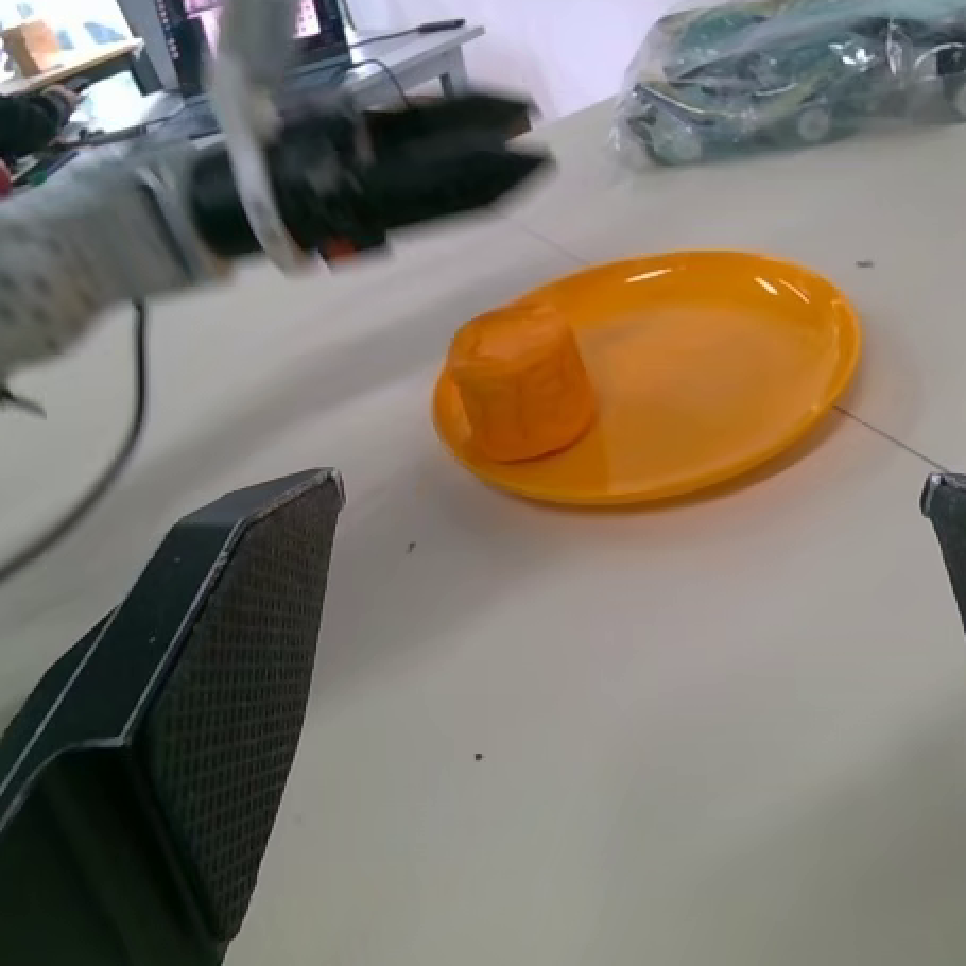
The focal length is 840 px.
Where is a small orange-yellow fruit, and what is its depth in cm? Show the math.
Position in the image: (523, 383)
Endpoints: (496, 310), (545, 452)
Size in pixels = √((545 − 496)² + (452 − 310)²) = 150 px
True size ≈ 6.7 cm
Depth = focal length × true size / size in pixels = 840 × 6.7 / 150 = 37.5 cm
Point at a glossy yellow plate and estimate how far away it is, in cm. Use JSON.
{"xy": [756, 372], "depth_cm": 37.9}
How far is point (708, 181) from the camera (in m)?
0.586
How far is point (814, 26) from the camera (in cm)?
57.6
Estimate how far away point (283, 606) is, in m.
0.081
